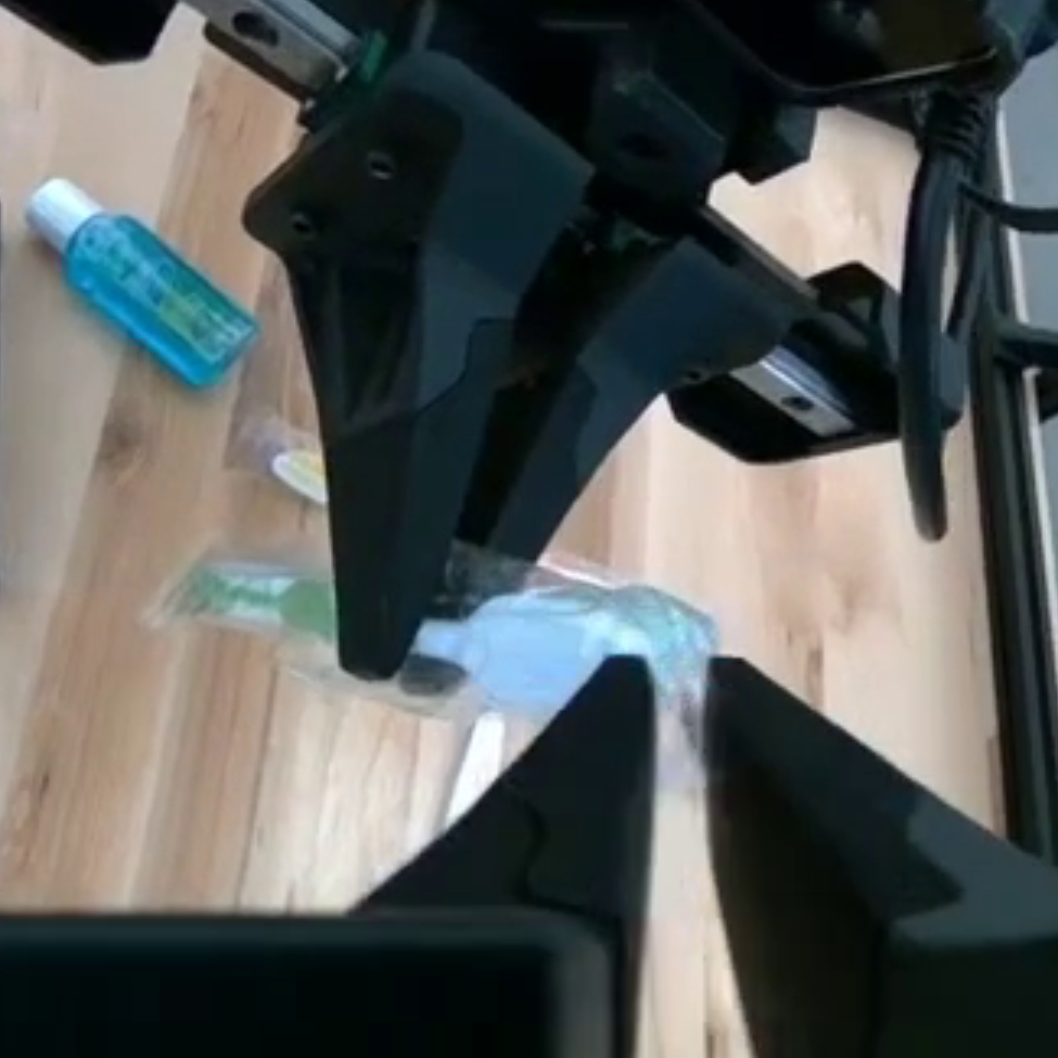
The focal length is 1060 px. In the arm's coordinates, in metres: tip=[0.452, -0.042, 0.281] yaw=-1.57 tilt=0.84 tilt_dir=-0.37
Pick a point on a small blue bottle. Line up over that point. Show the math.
Small blue bottle: pixel (125, 268)
Where the gripper would land: (292, 884)
Offset right in the image ≈ -0.087 m
Offset up in the image ≈ 0.210 m
Image right, in the arm's axes = (cos(yaw), sin(yaw)) = (cos(-1.57), sin(-1.57)) = (0.001, -1.000)
Image up, in the arm's axes = (-sin(yaw), cos(yaw)) = (1.000, 0.001)
Move = offset right * image right + offset up * image up = -0.087 * (0.001, -1.000) + 0.210 * (1.000, 0.001) = (0.210, 0.087) m
Target = tip + move = (0.452, -0.042) + (0.210, 0.087) = (0.662, 0.045) m
Distance to move = sqrt(0.210^2 + 0.087^2) = 0.227 m
Already lined up (within 0.02 m)? 0.227 >= 0.02, so no
